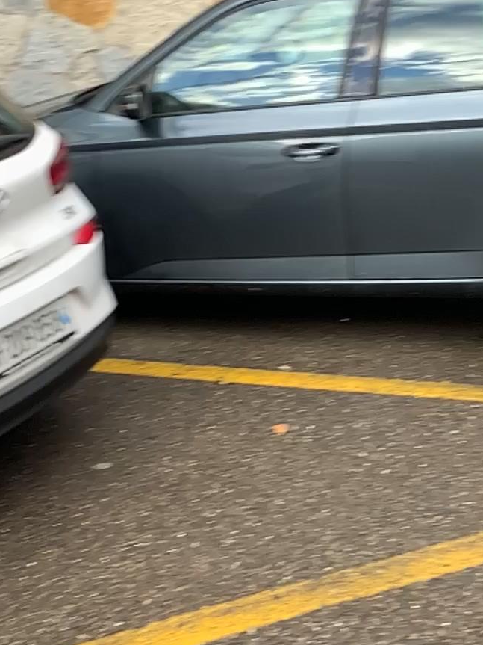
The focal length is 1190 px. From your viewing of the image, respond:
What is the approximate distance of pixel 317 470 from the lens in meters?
3.67

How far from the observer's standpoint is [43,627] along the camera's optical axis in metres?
2.92

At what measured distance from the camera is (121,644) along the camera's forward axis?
2.82 meters

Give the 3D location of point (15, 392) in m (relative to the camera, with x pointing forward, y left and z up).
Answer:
(3.42, 0.64, -0.20)

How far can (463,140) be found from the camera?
4.37 m

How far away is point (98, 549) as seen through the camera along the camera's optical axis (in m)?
3.30

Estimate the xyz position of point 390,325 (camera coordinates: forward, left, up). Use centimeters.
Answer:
(483, -61, -1)

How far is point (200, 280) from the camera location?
16.0ft

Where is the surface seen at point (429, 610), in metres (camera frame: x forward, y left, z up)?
(2.87, -0.46, -0.70)

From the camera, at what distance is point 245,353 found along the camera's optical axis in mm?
4692

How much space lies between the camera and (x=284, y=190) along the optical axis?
15.0ft

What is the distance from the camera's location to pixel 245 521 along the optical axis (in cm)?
339
